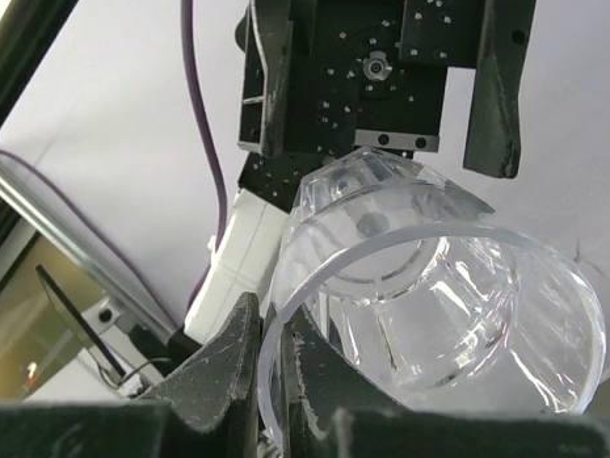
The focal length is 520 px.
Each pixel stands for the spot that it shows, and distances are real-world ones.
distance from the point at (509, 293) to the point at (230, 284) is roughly 12.4 inches
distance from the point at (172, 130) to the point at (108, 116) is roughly 4.4 inches
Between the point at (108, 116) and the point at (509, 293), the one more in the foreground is the point at (509, 293).
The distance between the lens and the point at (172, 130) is 31.3 inches.
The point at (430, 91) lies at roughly 10.9 inches from the camera.
